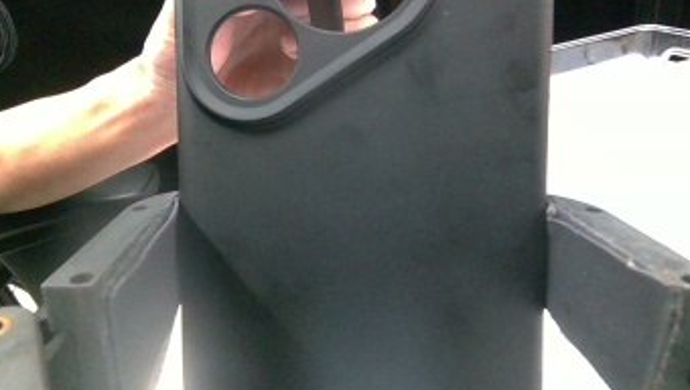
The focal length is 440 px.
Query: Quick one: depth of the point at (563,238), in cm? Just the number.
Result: 7.9
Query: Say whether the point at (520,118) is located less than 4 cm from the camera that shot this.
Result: No
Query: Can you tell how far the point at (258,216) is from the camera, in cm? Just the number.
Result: 7.8
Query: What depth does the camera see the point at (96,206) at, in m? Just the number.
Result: 0.391
